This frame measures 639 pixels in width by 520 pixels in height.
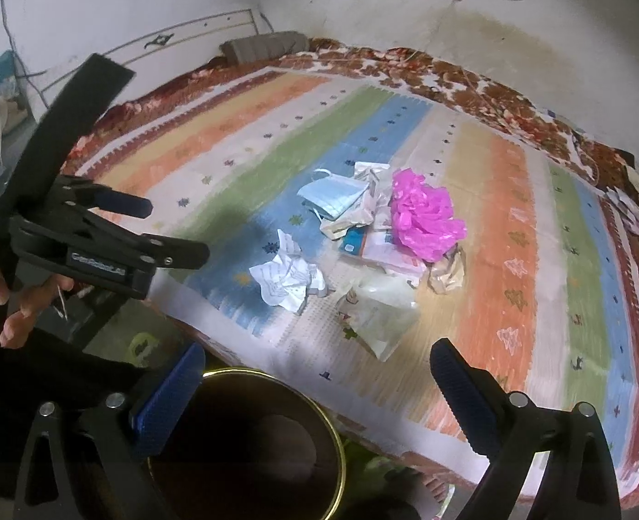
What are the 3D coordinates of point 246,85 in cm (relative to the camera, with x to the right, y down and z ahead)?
(-24.1, -58.2, 78.8)

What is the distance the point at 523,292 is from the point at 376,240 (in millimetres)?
239

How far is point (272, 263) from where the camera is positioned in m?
0.30

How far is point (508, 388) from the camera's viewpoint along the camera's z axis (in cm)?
25.3

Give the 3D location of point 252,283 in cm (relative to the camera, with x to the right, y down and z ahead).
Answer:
(-8.0, 2.8, 33.5)

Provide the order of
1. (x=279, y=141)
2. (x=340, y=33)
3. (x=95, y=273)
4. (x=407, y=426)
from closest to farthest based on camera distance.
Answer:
(x=95, y=273) < (x=407, y=426) < (x=279, y=141) < (x=340, y=33)

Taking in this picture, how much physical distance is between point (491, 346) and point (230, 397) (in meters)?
0.38

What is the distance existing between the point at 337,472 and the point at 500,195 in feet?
1.79

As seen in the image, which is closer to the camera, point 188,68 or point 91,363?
point 91,363

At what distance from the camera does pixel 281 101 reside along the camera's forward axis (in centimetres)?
68.4

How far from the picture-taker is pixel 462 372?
0.09 metres

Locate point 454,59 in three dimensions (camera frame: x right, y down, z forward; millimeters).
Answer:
(561, -835, 854)

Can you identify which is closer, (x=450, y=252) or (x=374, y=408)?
(x=374, y=408)

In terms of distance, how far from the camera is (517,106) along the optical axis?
74.4 cm

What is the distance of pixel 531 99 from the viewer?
2.496ft

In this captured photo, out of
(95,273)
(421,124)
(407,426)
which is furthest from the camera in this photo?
(421,124)

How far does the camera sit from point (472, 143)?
1.940ft

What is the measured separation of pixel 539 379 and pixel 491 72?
1144 mm

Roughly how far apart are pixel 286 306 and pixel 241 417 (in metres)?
0.34

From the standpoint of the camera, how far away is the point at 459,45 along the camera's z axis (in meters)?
0.80

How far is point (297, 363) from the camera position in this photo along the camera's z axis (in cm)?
28.8

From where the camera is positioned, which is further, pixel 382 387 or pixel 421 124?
pixel 421 124

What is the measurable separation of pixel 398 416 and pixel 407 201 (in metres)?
0.23
